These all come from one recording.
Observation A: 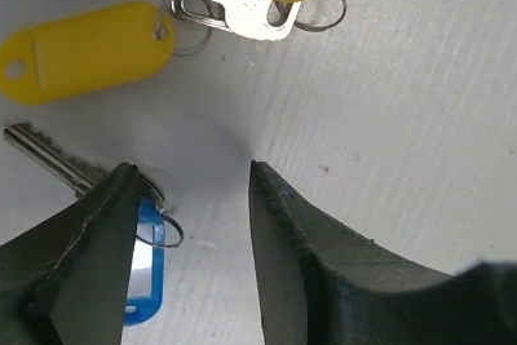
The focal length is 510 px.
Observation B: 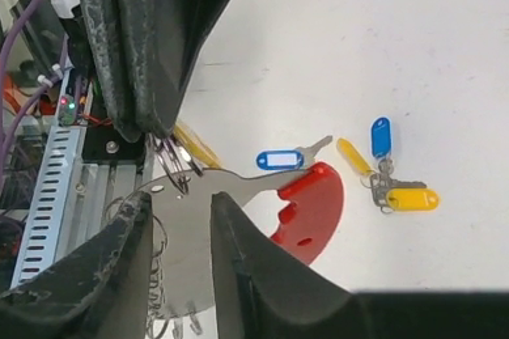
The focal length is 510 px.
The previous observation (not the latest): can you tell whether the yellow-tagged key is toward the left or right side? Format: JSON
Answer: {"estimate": "left"}
